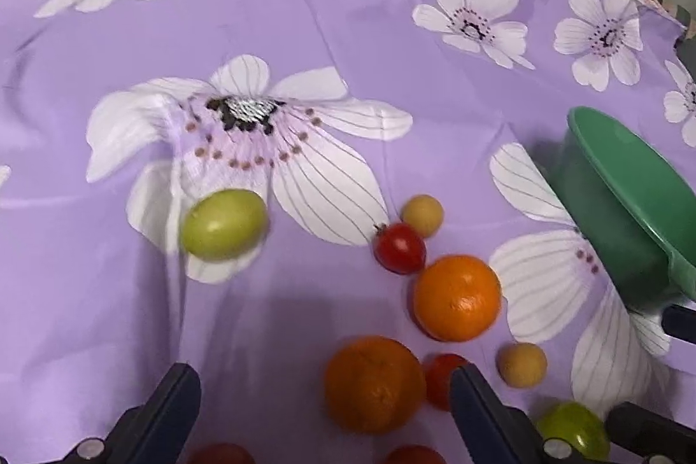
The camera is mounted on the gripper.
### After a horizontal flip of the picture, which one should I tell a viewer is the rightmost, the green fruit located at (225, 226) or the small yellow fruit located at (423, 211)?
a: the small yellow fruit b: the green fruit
b

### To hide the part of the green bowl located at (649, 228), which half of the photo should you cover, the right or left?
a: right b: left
a

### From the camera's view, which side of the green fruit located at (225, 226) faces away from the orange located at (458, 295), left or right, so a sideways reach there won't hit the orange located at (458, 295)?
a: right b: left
b

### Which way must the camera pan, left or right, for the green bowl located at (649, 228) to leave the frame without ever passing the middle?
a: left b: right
a

